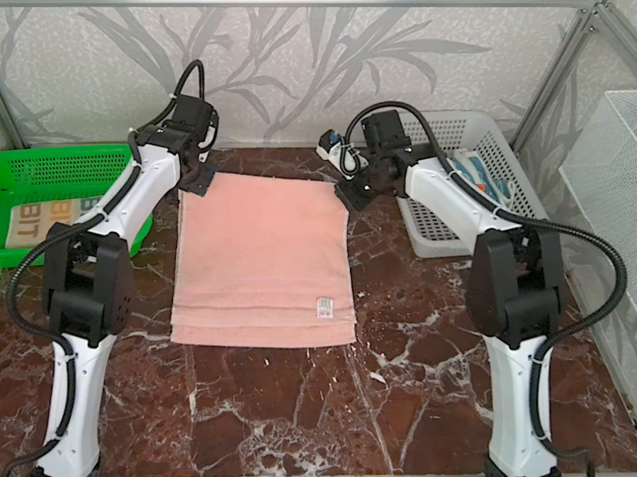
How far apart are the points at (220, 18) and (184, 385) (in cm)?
68.9
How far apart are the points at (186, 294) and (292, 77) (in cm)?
51.9
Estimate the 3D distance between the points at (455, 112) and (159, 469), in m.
0.96
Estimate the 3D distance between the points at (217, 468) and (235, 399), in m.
0.11
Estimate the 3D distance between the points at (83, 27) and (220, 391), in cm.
73.9
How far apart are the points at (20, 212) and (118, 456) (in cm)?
53.0
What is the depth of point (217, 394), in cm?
86.8
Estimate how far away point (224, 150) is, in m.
1.24
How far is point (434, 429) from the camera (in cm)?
84.2
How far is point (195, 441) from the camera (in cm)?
82.6
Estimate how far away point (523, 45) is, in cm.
108.2
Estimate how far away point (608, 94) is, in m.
0.81
